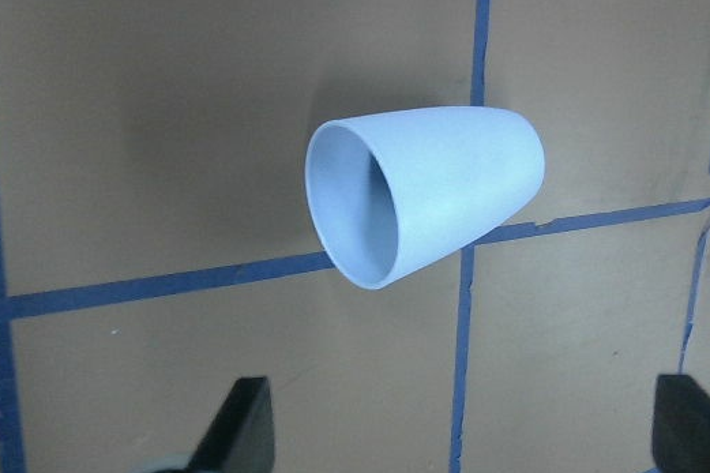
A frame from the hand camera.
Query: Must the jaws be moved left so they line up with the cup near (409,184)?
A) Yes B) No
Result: A)
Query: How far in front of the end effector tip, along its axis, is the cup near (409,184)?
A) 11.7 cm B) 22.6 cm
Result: A)
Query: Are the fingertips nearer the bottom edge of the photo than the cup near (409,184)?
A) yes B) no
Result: A)
